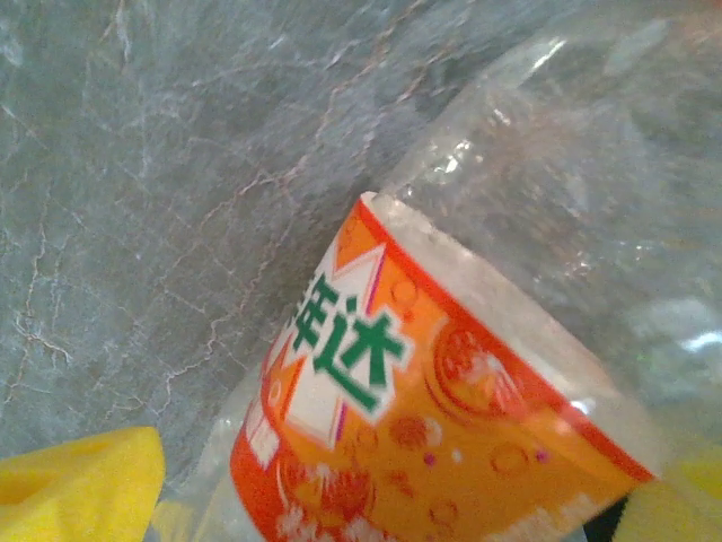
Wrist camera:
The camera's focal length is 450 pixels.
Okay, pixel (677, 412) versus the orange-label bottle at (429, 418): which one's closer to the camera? the orange-label bottle at (429, 418)
